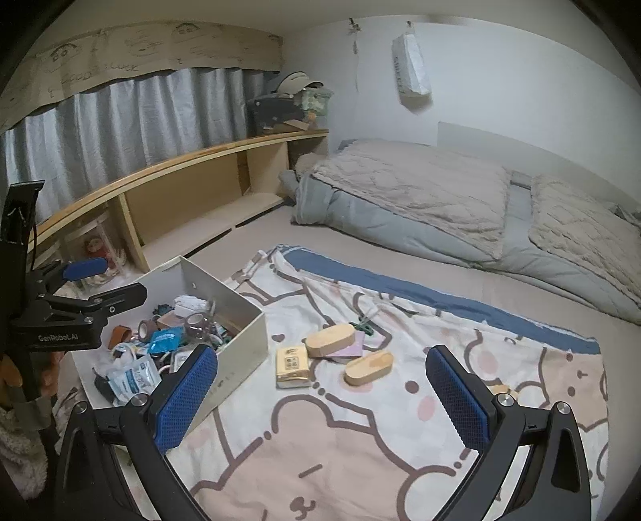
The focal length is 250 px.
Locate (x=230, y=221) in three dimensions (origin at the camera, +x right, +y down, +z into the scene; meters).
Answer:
(-0.337, -0.203, 0.854)

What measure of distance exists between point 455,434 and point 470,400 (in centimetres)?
32.3

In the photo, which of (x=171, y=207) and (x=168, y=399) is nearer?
(x=168, y=399)

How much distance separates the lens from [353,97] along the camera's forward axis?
0.97m

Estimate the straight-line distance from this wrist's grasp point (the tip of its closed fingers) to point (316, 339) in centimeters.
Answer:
30.7

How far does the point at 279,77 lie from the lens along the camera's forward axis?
3.494ft

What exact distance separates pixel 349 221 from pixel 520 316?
0.59 m

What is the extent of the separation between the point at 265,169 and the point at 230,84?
49.7 cm

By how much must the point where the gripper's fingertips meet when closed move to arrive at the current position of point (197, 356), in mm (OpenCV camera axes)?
(-55, -2, -36)

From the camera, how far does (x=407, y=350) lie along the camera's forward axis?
16.38 inches

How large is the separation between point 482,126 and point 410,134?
0.34 metres

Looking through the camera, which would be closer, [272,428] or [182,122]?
[272,428]

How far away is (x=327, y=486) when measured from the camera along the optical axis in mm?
234

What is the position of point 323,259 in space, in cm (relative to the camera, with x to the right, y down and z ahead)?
(0.4, -4.5, 66.6)

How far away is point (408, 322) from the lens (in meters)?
0.46

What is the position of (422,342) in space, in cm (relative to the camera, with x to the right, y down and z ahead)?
(18.7, 12.4, 42.5)

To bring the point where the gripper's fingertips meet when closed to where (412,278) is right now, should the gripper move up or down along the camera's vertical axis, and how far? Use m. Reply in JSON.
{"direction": "up", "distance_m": 0.031}

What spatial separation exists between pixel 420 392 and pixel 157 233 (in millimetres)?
986

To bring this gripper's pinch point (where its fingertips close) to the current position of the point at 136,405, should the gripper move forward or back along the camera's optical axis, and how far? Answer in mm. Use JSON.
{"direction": "back", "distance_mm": 72}

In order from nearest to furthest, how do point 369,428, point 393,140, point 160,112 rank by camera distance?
point 369,428 < point 160,112 < point 393,140

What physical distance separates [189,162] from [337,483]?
0.82 meters

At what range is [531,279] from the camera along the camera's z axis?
571 mm

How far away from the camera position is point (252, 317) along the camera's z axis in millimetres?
396

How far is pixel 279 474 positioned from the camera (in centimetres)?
24.9

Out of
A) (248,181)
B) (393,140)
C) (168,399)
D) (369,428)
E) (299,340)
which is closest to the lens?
(168,399)

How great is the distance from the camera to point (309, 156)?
97.0 centimetres
